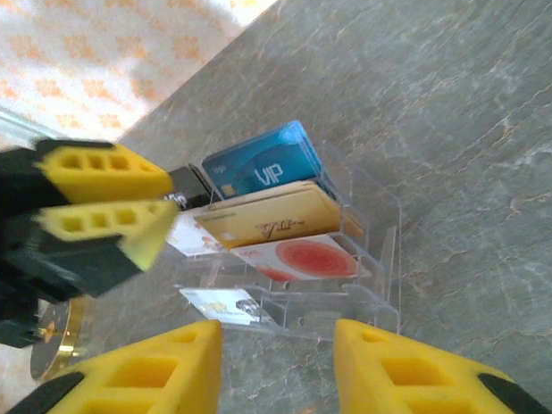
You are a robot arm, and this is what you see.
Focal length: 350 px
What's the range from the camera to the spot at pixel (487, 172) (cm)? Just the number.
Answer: 22.3
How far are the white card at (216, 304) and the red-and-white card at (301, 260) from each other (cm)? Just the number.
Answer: 11.4
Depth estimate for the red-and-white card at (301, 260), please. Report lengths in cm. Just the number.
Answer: 23.5
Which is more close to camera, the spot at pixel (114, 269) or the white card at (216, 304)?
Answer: spot at pixel (114, 269)
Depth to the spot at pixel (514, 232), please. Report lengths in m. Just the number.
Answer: 0.202
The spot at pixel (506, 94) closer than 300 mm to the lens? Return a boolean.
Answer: True
